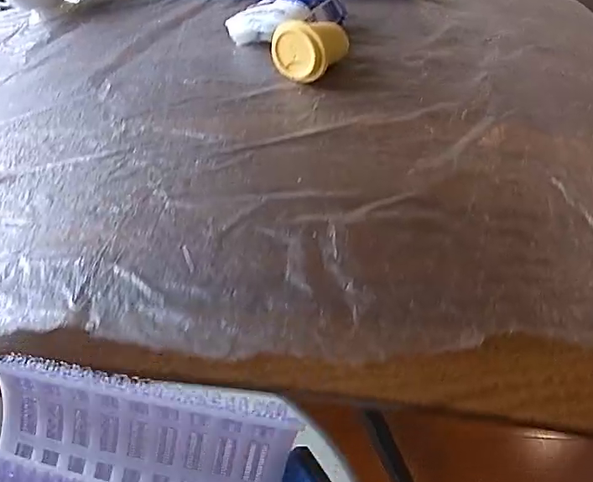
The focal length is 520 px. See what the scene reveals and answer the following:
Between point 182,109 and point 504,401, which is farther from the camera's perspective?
point 182,109

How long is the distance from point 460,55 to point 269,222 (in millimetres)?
200

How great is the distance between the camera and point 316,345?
0.580ft

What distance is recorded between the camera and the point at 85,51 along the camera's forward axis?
35.6cm

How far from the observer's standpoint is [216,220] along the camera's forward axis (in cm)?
21.9

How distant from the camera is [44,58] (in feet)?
1.180

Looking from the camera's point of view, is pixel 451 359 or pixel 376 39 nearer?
pixel 451 359

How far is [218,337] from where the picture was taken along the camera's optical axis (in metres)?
0.179

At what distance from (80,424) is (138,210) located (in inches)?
5.53

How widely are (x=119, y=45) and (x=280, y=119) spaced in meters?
0.168

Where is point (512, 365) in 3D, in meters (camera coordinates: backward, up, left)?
(-0.170, -0.039, -0.080)

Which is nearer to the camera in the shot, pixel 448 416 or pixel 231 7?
pixel 448 416

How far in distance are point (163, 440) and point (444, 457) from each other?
1.009 metres

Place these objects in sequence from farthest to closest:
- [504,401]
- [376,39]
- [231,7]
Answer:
[231,7], [376,39], [504,401]

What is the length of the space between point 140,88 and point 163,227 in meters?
0.130

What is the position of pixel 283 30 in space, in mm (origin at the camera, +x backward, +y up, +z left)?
(-280, 119, 0)

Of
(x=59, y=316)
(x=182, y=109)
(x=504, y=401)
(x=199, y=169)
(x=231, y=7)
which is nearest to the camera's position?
(x=504, y=401)

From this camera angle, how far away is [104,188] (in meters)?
0.238

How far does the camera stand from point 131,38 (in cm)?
36.2

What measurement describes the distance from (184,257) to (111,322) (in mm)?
40

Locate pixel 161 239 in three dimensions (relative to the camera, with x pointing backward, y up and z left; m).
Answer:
(-0.213, 0.001, 0.057)

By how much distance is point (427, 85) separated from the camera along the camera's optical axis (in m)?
0.292

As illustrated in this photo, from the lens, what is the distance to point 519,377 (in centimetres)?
16.7
